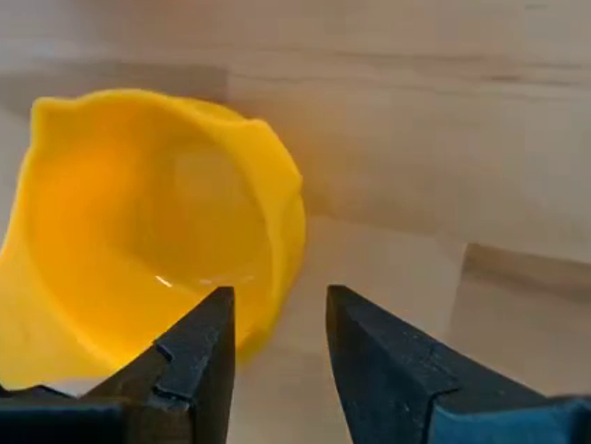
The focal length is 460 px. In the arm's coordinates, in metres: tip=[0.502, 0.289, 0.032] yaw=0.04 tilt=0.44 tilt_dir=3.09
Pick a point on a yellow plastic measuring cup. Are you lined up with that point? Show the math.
Yellow plastic measuring cup: at (157, 217)
Where the gripper would land: (318, 263)
Error right in the image ≈ -0.050 m
Error up in the image ≈ 0.010 m
Image right, in the arm's axes = (cos(yaw), sin(yaw)) = (cos(0.04), sin(0.04)) = (0.999, 0.040)
Image up, in the arm's axes = (-sin(yaw), cos(yaw)) = (-0.040, 0.999)
Move = error right × image right + error up × image up = -0.050 × (0.999, 0.040) + 0.010 × (-0.040, 0.999) = (-0.050, 0.008) m
Goal = tip + move = (0.502, 0.289) + (-0.050, 0.008) = (0.452, 0.297) m
Distance to move = √((-0.050)² + 0.008²) = 0.051 m
Lined up (within 0.02 m)? 0.051 ≥ 0.02, so no
